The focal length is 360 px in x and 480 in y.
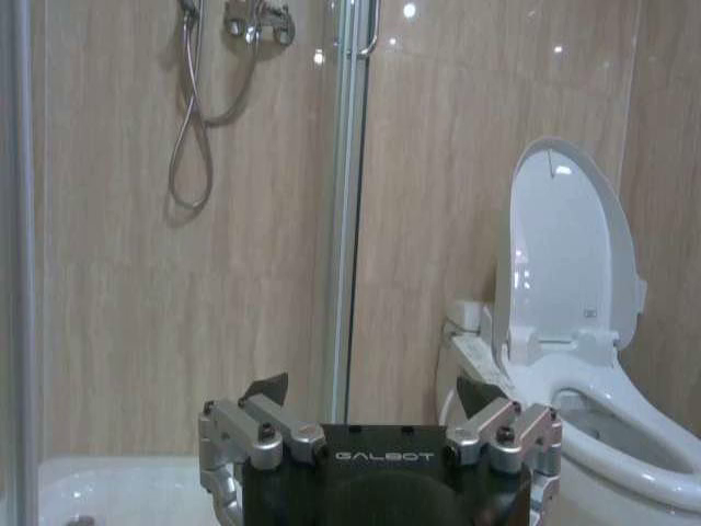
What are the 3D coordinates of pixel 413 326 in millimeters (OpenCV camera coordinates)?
(187, 151, 1215)

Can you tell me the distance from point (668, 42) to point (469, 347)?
109.2 centimetres

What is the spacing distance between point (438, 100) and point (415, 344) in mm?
623

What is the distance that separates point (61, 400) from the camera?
1.00 meters

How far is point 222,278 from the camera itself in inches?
42.65

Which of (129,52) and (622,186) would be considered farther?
(622,186)

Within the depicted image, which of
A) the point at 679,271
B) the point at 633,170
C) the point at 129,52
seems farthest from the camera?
the point at 633,170

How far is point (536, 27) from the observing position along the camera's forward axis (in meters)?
1.27

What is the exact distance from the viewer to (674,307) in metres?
1.15

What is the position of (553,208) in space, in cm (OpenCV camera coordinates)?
(56.2, -12.5, 103.2)

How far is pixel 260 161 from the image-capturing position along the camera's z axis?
1.09 metres

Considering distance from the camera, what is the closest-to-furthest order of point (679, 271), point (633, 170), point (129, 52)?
point (129, 52) → point (679, 271) → point (633, 170)

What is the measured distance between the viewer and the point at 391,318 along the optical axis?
120.0cm

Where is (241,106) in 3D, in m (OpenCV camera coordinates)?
(-0.352, -0.361, 1.076)

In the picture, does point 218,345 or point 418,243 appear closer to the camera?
point 218,345

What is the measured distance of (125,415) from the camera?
40.98 inches

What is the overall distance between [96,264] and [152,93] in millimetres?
399

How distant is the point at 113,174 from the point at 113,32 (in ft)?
0.97

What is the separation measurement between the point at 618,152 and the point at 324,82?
3.681 ft

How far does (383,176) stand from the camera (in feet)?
3.86

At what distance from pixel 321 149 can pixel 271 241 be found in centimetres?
26.4

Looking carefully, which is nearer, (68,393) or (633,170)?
(68,393)

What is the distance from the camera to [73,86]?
3.222 ft
